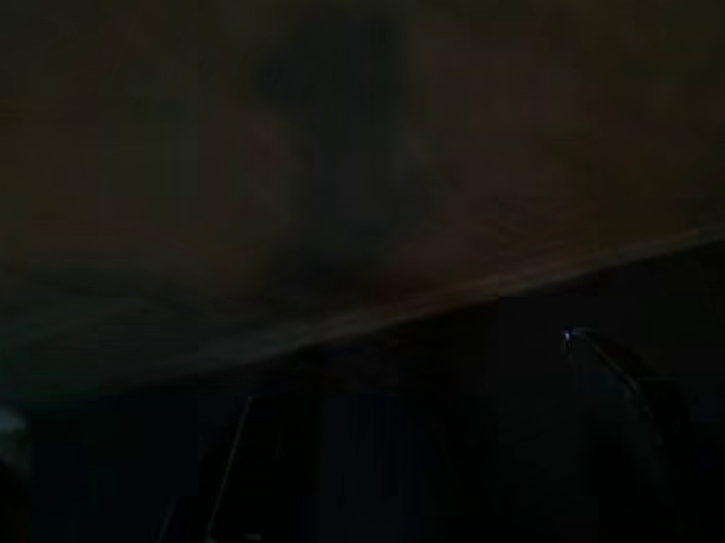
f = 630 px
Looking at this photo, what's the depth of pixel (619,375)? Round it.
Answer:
4 in
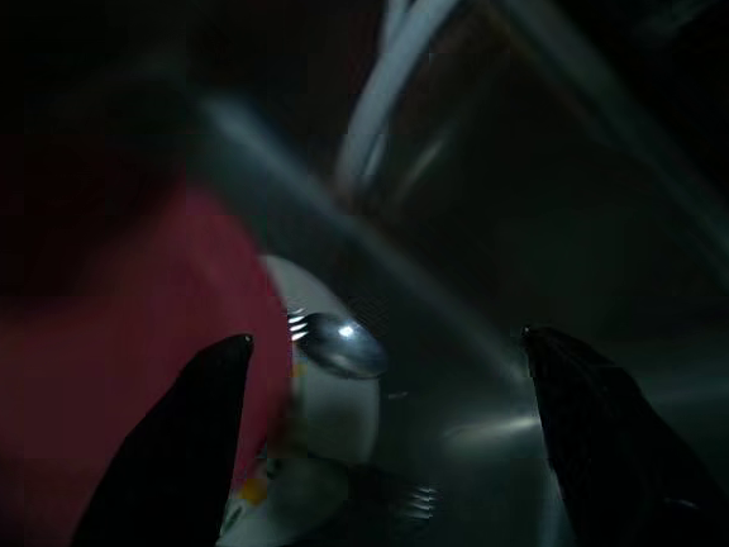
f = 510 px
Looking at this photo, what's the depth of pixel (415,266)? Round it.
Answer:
16 in
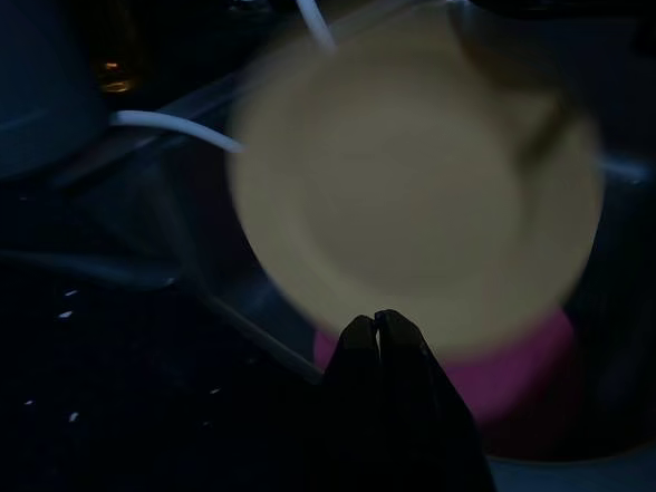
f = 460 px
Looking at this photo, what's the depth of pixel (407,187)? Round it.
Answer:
10 in
